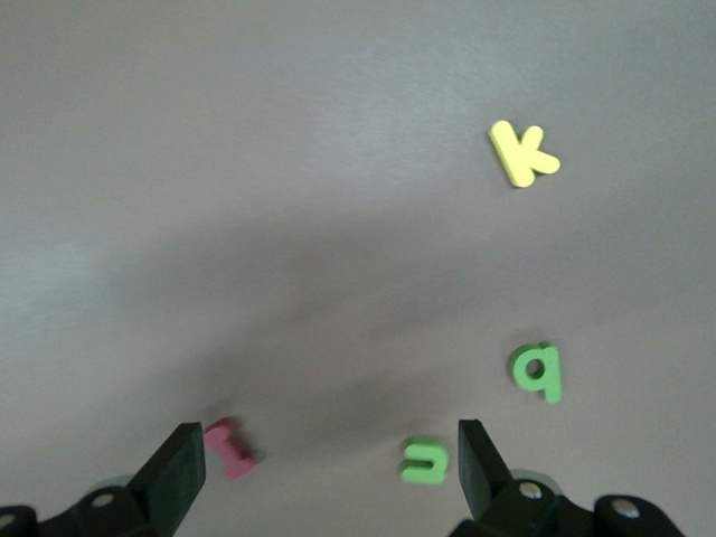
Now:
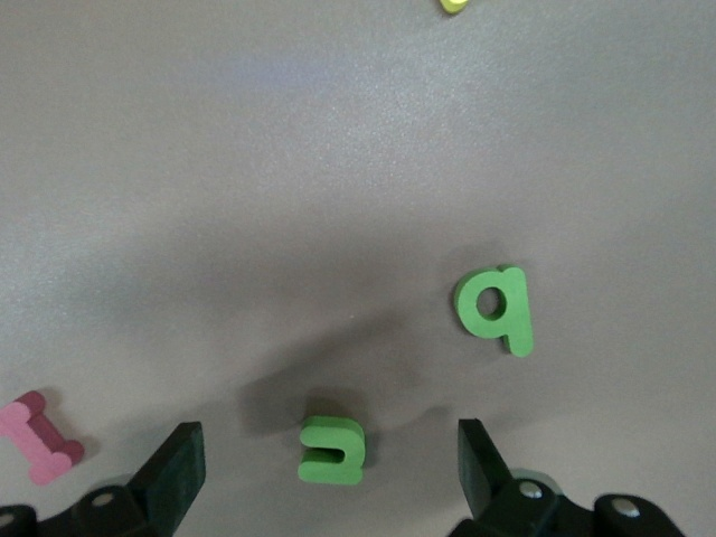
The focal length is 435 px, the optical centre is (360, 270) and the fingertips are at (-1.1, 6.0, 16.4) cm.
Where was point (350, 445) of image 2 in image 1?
[438, 458]
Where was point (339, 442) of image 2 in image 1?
[431, 456]
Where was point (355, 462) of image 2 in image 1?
[440, 469]
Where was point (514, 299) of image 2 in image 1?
[549, 366]
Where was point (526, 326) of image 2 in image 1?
[557, 383]
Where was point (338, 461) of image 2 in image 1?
[429, 468]
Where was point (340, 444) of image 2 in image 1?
[432, 458]
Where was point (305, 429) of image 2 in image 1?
[409, 447]
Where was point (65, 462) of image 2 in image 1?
[246, 466]
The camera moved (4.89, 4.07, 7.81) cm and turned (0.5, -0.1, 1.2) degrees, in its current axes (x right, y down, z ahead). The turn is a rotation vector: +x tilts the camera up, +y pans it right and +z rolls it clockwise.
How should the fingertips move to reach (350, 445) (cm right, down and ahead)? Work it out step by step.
Same point in image 1: (438, 458)
Lens distortion: small
Without the rotation = (438, 458) rotated by (-0.5, 0.1, -1.2) degrees = (443, 461)
Disparity in x = 443 - 350 = 93 px
Pixels from centre = 443 - 360 = 83 px
Depth = (focal length · move right - pixels from centre · move ahead) / disparity = (435 · 4.89 - 83 · 7.81) / 93 = (2127.15 - 648.23) / 93 = 1478.92 / 93 = 15.9 cm
Right of the camera = (x - centre x) · depth / focal length = (350 - 360) · 15.9 / 435 = -0.4 cm
Down from the camera = (y - centre y) · depth / focal length = (445 - 270) · 15.9 / 435 = 6.4 cm
Offset = (right, down, depth) - fingertips = (-0.4, 6.4, 15.9) - (-1.1, 6.0, 16.4) = (0.7, 0.4, -0.5) cm
Is that point where the fingertips would close? yes
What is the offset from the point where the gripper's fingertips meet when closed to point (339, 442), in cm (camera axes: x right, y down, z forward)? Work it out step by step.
Same point in image 1: (431, 456)
Lens distortion: small
Without the rotation = (431, 456) rotated by (-0.5, 0.1, -1.2) degrees = (436, 459)
Disparity in x = 436 - 339 = 97 px
Pixels from centre = 436 - 360 = 76 px
Depth = (focal length · move right - pixels from centre · move ahead) / disparity = (435 · 4.89 - 76 · 7.81) / 97 = (2127.15 - 593.56) / 97 = 1533.59 / 97 = 15.8 cm
Right of the camera = (x - centre x) · depth / focal length = (339 - 360) · 15.8 / 435 = -0.8 cm
Down from the camera = (y - centre y) · depth / focal length = (442 - 270) · 15.8 / 435 = 6.2 cm
Offset = (right, down, depth) - fingertips = (-0.8, 6.2, 15.8) - (-1.1, 6.0, 16.4) = (0.3, 0.2, -0.6) cm
Is that point where the fingertips would close? yes
